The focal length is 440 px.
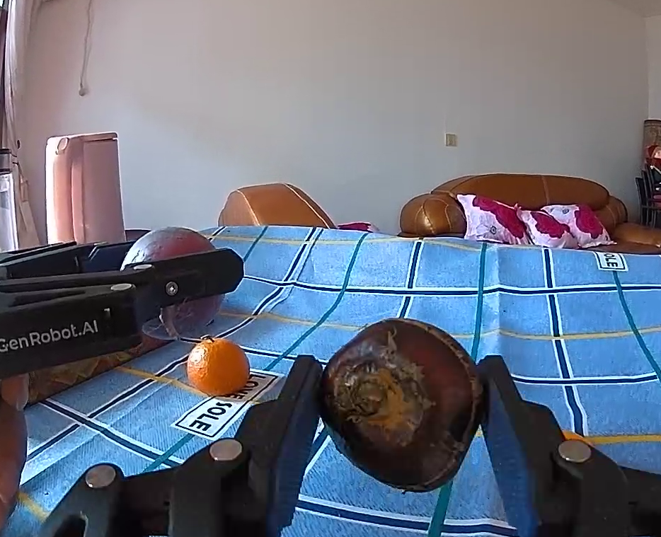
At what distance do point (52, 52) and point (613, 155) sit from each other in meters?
4.66

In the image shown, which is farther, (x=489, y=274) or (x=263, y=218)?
(x=263, y=218)

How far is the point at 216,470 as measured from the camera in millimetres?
73

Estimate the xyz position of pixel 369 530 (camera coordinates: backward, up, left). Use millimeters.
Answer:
(-172, -119, -14)

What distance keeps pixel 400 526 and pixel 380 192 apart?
2.81 m

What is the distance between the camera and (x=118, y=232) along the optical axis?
0.63 metres

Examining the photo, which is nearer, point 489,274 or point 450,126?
point 489,274

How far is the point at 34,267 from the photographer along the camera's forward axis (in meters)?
0.17

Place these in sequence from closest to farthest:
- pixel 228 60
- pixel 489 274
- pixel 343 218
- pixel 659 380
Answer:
pixel 659 380, pixel 489 274, pixel 228 60, pixel 343 218

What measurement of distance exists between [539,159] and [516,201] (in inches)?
26.39

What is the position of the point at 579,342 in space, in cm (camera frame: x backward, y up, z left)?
(-33.6, -6.8, -21.8)

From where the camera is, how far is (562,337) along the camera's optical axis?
35.3cm

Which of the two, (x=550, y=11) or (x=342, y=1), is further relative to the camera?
(x=550, y=11)

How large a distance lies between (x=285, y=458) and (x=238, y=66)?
9.108 ft

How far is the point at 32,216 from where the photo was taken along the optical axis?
2.24 meters

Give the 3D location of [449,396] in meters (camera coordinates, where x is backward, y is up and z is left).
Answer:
(-0.096, -0.030, -0.027)

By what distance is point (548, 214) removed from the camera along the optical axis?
2659 mm

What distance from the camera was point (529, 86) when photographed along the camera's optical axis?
3.02 metres

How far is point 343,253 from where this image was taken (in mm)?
546

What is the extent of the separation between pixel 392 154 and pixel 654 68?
3.17 metres

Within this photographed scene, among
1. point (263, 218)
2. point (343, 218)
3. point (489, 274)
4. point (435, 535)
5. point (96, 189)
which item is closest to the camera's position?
point (435, 535)

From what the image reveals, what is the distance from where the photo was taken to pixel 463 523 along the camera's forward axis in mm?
169

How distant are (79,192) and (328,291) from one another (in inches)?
15.12
